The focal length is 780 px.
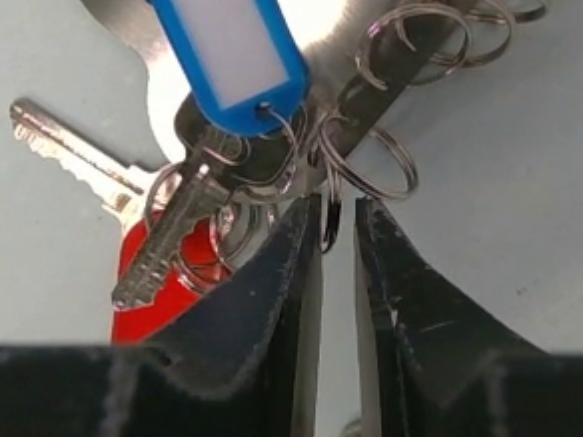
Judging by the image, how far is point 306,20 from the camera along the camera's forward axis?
15.4cm

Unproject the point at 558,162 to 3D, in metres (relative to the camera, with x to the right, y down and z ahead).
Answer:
(0.055, -0.012, 0.158)

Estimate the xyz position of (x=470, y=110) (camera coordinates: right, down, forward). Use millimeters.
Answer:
(37, -22, 157)

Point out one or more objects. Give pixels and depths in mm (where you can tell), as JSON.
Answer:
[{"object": "blue-tagged key", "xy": [218, 38], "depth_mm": 152}, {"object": "keyring", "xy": [338, 166]}]

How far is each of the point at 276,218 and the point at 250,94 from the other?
0.086ft

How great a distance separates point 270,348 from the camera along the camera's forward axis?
8.3 centimetres

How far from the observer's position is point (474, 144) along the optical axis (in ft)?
0.520

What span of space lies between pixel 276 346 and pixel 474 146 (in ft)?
0.288

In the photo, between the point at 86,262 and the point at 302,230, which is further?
the point at 86,262

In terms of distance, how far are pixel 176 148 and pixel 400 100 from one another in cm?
4.7

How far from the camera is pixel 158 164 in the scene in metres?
0.167

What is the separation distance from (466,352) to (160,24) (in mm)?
104

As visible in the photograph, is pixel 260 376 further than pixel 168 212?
No

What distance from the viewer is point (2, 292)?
0.178m

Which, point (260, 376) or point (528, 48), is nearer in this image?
point (260, 376)

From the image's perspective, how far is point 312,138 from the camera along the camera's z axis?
0.158 metres

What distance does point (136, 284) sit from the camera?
15.8 centimetres

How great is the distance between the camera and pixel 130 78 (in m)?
0.161
